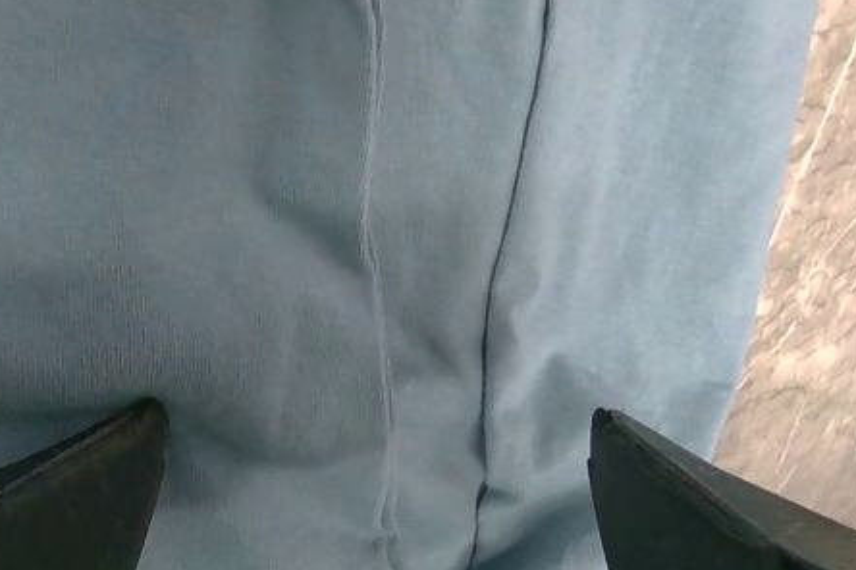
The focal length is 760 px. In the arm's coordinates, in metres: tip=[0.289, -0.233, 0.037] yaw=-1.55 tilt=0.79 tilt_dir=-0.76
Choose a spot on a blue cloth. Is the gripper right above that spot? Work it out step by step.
Blue cloth: pixel (371, 164)
Going straight down, the gripper lands at: (315, 383)
Offset right in the picture ≈ 0.016 m
Offset up in the picture ≈ 0.046 m
Picture right, in the arm's axes = (cos(yaw), sin(yaw)) = (cos(-1.55), sin(-1.55)) = (0.021, -1.000)
Picture up, in the arm's axes = (-sin(yaw), cos(yaw)) = (1.000, 0.021)
Move = offset right · picture right + offset up · picture up = 0.016 · (0.021, -1.000) + 0.046 · (1.000, 0.021) = (0.046, -0.015) m
Goal = tip + move = (0.289, -0.233) + (0.046, -0.015) = (0.335, -0.248) m
Length of the move = √(0.046² + (-0.015)²) = 0.048 m
Lined up (within 0.02 m)? 0.048 ≥ 0.02, so no
